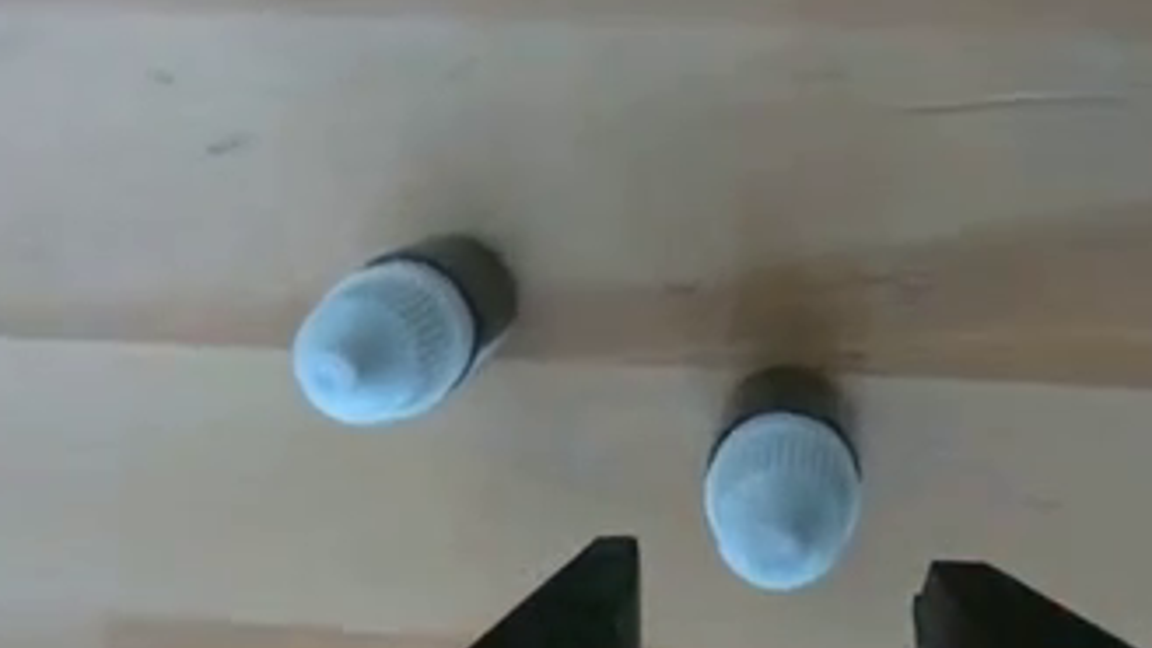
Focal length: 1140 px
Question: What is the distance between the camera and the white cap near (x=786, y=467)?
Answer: approximately 12.5 centimeters

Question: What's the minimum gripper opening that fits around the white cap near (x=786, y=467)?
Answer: approximately 1.7 centimeters

